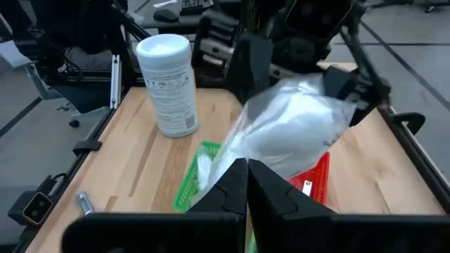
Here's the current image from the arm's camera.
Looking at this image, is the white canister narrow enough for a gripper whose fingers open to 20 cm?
yes

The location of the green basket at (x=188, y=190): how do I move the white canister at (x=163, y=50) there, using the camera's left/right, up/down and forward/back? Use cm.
4.9 cm right, 25.9 cm down and 1.5 cm back

